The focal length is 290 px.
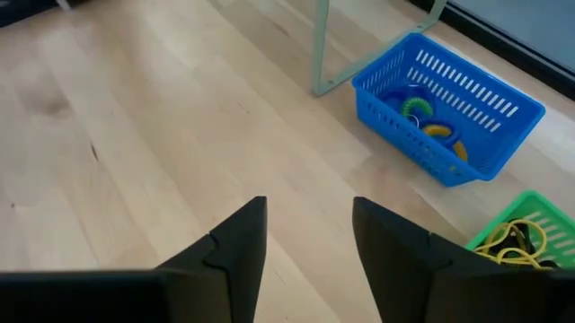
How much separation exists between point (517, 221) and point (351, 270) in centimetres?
14.0

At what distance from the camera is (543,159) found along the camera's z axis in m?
0.314

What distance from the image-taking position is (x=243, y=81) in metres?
0.371

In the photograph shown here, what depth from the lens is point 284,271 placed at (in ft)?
0.861

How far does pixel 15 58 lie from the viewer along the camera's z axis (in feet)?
1.291

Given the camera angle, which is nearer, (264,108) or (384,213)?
(384,213)

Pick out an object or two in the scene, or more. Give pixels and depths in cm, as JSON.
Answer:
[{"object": "green basket", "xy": [517, 235], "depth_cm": 23.0}, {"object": "blue basket", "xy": [450, 107], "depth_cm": 33.9}]

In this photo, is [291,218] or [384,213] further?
[291,218]

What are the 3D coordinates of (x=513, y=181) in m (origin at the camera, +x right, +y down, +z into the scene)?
(0.237, 0.022, 0.302)

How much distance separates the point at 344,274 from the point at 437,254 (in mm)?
213

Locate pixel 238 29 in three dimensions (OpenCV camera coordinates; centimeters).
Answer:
(-6.9, -18.9, 41.8)

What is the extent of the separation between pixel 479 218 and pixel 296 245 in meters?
0.182

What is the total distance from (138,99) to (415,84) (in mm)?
340

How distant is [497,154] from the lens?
0.269 m

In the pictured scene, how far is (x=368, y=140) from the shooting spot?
32.8cm

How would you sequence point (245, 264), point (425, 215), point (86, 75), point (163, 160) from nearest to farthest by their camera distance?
point (245, 264)
point (425, 215)
point (163, 160)
point (86, 75)

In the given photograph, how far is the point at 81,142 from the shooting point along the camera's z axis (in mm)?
330

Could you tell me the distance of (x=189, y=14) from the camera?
435 millimetres
